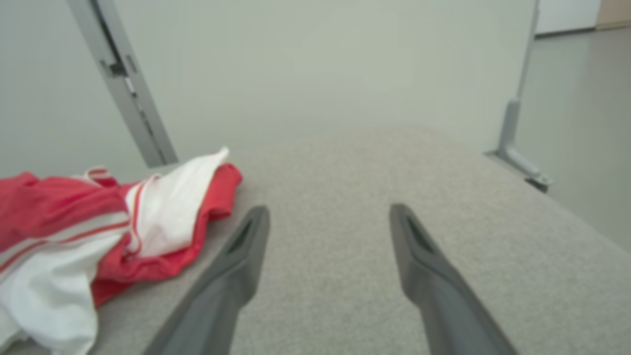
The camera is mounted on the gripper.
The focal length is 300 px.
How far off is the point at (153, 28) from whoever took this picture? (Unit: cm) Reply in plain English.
I'd estimate 62.7 cm.
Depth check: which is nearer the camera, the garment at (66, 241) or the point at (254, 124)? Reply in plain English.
That would be the garment at (66, 241).
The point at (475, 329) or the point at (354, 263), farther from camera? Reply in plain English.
It's the point at (354, 263).
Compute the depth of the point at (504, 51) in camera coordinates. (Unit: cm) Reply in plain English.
The camera is 80.7 cm from the point at (504, 51).
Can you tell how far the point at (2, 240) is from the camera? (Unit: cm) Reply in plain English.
Roughly 21.1 cm.
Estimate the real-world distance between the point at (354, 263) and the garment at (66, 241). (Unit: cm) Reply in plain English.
That's roughly 21.6 cm.
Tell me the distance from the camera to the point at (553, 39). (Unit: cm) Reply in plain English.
298.4 cm or so.
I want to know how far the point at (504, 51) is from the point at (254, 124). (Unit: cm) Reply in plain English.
That's roughly 68.9 cm.
